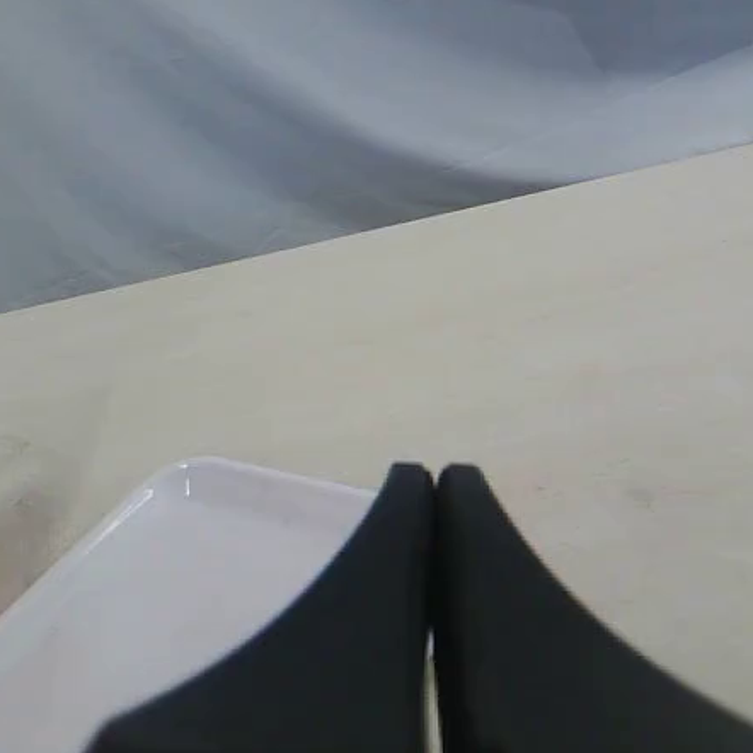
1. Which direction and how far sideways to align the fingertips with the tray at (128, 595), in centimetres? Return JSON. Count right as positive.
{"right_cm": -12.9}
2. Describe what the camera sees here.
A pale tabletop fills most of the view, with a shallow, light-coloured container at the lower left. Two dark gripper fingers reach in from the bottom, close together. Behind the table hangs a greyish, smooth-looking backdrop with soft folds.
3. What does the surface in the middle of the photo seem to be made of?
Light wood or a wood-look material.
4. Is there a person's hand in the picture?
No, none is visible.
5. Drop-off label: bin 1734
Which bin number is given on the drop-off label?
The label gives bin 1734.
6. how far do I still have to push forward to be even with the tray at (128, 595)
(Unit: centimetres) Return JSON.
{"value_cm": 21.9}
